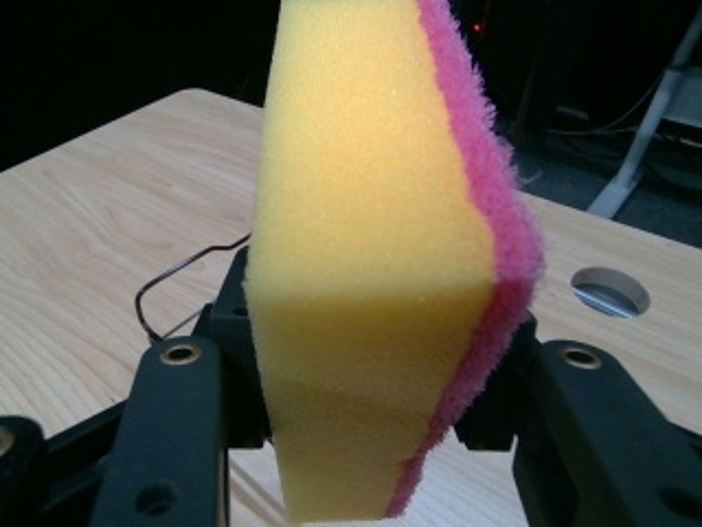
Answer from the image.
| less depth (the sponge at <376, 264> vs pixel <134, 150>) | the sponge at <376, 264> |
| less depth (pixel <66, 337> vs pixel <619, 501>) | pixel <619, 501> |
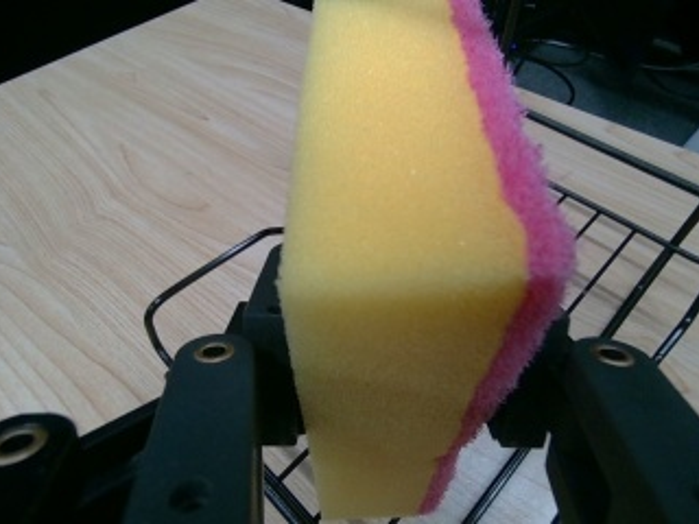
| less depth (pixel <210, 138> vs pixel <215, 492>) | pixel <215, 492> |
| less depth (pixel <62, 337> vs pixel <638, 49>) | pixel <62, 337> |
